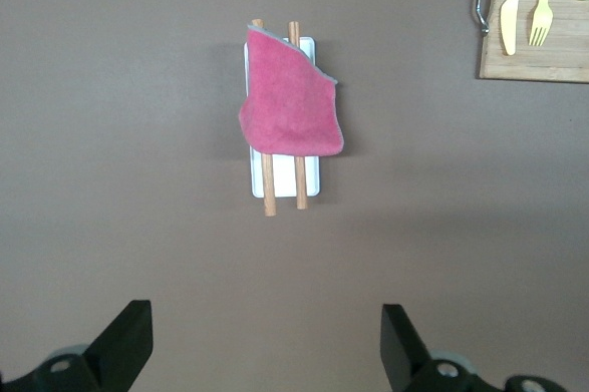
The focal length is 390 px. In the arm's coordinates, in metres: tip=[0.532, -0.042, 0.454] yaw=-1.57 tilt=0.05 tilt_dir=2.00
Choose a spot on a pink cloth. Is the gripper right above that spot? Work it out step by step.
Pink cloth: at (287, 112)
Going straight down, the gripper lands at: (297, 193)
Error right in the image ≈ -0.009 m
Error up in the image ≈ 0.106 m
Image right, in the arm's axes = (cos(yaw), sin(yaw)) = (cos(-1.57), sin(-1.57)) = (0.001, -1.000)
Image up, in the arm's axes = (-sin(yaw), cos(yaw)) = (1.000, 0.001)
Move = error right · image right + error up · image up = -0.009 · (0.001, -1.000) + 0.106 · (1.000, 0.001) = (0.106, 0.009) m
Target = tip + move = (0.532, -0.042) + (0.106, 0.009) = (0.638, -0.033) m
Length of the move = √(0.106² + 0.009²) = 0.106 m
Lined up (within 0.02 m)? 0.106 ≥ 0.02, so no
